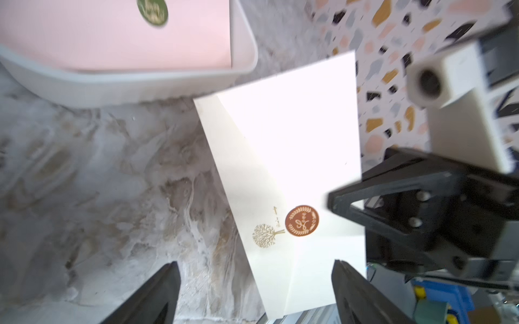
1. pointing line of jaws within 2 cm of the pale envelope near (x=280, y=125)
Yes or no?
no
2. What is the remaining forward travel for the fingers to reach the pale envelope near (x=280, y=125) in centimetres?
6.4 cm
3. Next target the pink envelope near (x=78, y=35): what gripper-frame move gets the fingertips there in centimetres?
left 14.5 cm / up 11.2 cm / forward 11.7 cm
